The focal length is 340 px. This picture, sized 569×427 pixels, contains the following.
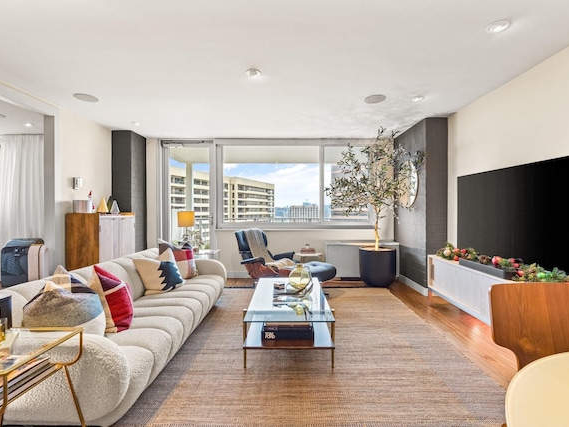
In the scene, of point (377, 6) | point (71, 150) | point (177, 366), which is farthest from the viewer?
point (71, 150)

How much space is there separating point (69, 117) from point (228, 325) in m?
3.45

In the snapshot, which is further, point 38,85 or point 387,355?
point 38,85

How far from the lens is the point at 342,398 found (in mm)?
2083

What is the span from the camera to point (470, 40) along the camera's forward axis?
255cm

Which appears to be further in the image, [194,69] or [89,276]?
[194,69]

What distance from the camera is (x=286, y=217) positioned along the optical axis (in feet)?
20.6

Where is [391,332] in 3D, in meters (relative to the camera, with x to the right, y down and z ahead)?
(1.01, 1.12, 3.19)

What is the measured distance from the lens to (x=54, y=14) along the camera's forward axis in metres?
2.23

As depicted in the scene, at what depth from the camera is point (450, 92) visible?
3.70m

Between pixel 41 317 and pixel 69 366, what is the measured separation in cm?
31

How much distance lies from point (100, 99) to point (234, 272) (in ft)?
11.2

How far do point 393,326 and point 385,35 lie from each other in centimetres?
259

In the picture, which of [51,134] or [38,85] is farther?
[51,134]

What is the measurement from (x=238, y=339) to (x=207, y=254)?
2.49 m

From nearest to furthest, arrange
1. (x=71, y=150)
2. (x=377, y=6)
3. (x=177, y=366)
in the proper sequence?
(x=377, y=6) < (x=177, y=366) < (x=71, y=150)

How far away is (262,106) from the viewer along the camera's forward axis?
13.6ft

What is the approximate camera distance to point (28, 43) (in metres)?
2.64

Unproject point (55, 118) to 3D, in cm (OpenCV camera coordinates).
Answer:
(-282, -117, 420)

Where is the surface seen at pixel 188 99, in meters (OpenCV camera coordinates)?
(-1.10, -1.31, 3.92)

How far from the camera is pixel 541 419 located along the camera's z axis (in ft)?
2.45

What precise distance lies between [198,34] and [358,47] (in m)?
1.23

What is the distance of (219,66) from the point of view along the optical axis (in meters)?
3.03
